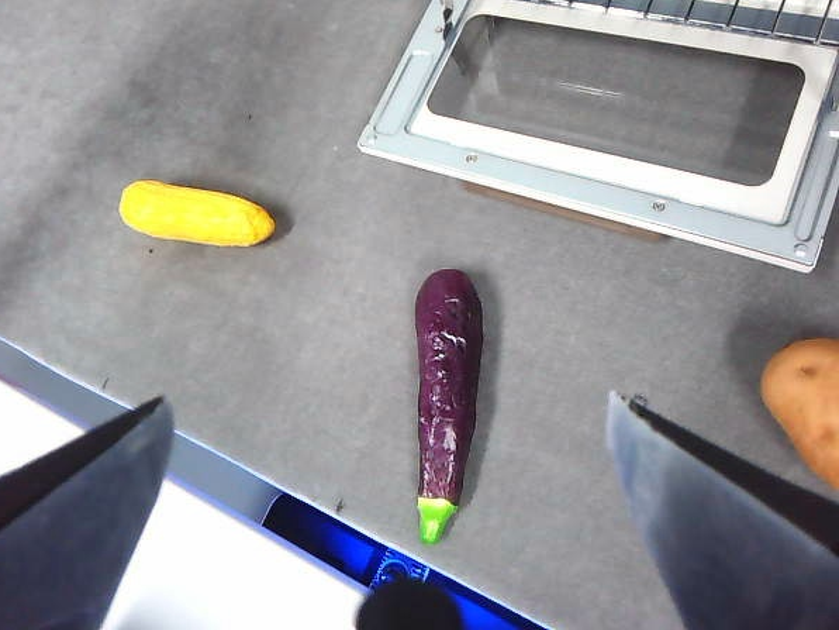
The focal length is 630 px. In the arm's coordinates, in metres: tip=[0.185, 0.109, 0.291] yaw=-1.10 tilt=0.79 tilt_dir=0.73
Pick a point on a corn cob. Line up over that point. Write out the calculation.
Corn cob: at (196, 214)
Spot straight below the gripper: (512, 504)
Error right in the image ~ -0.221 m
Error up in the image ~ 0.206 m
Image right, in the arm's axes = (cos(yaw), sin(yaw)) = (cos(-1.10), sin(-1.10)) = (0.454, -0.891)
Image up, in the arm's axes = (-sin(yaw), cos(yaw)) = (0.891, 0.454)
Move = error right * image right + error up * image up = -0.221 * (0.454, -0.891) + 0.206 * (0.891, 0.454) = (0.083, 0.290) m
Goal = tip + move = (0.185, 0.109) + (0.083, 0.290) = (0.268, 0.399) m
Length of the move = sqrt(0.083**2 + 0.290**2) = 0.302 m
Already lined up (within 0.02 m)? 0.302 >= 0.02, so no
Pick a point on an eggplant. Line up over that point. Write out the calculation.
Eggplant: at (445, 392)
Spot straight below the gripper: (512, 504)
Error right in the image ~ -0.034 m
Error up in the image ~ 0.062 m
Image right, in the arm's axes = (cos(yaw), sin(yaw)) = (cos(-1.10), sin(-1.10)) = (0.454, -0.891)
Image up, in the arm's axes = (-sin(yaw), cos(yaw)) = (0.891, 0.454)
Move = error right * image right + error up * image up = -0.034 * (0.454, -0.891) + 0.062 * (0.891, 0.454) = (0.040, 0.058) m
Goal = tip + move = (0.185, 0.109) + (0.040, 0.058) = (0.225, 0.167) m
Length of the move = sqrt(0.040**2 + 0.058**2) = 0.070 m
Already lined up (within 0.02 m)? 0.070 >= 0.02, so no
